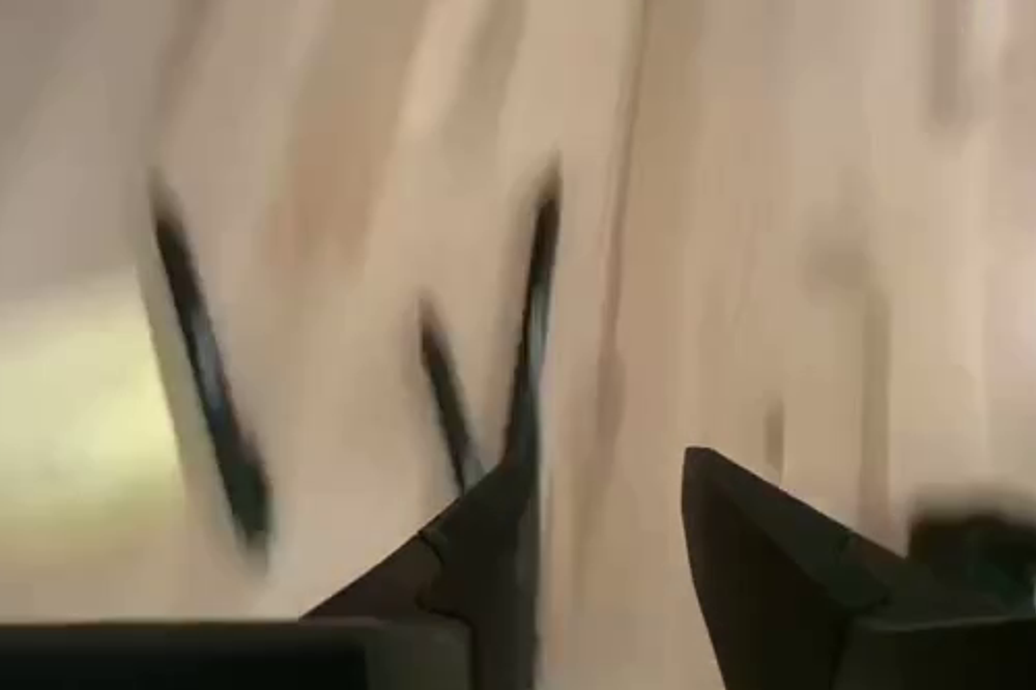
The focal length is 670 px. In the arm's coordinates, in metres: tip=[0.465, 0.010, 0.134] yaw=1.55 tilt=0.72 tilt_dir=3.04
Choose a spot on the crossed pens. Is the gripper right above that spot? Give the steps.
Crossed pens: pixel (529, 332)
Where the gripper would land: (560, 565)
Error right in the picture ≈ -0.014 m
Error up in the picture ≈ 0.091 m
Picture right, in the arm's axes = (cos(yaw), sin(yaw)) = (cos(1.55), sin(1.55)) = (0.021, 1.000)
Picture up, in the arm's axes = (-sin(yaw), cos(yaw)) = (-1.000, 0.021)
Move = error right · picture right + error up · picture up = -0.014 · (0.021, 1.000) + 0.091 · (-1.000, 0.021) = (-0.091, -0.012) m
Goal = tip + move = (0.465, 0.010) + (-0.091, -0.012) = (0.374, -0.002) m
Length of the move = √((-0.091)² + (-0.012)²) = 0.092 m
Lined up (within 0.02 m)? 0.092 ≥ 0.02, so no
